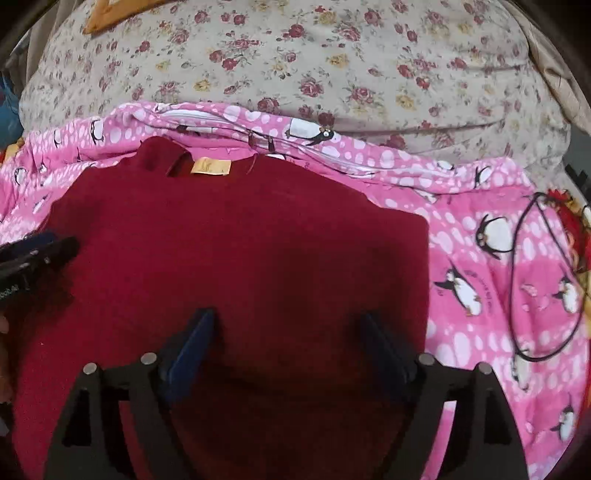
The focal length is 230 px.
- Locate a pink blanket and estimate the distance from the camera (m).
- (479, 280), 0.148 m
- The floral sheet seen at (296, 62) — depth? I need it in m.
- 0.207 m.
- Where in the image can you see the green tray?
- Not in frame.
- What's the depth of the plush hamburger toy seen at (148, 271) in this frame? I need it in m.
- Not in frame.
